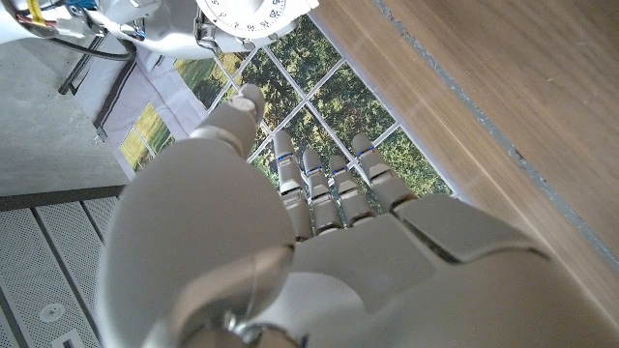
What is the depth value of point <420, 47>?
25.2 cm
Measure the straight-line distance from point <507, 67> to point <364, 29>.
24.6 cm
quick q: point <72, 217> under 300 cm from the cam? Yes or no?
Yes
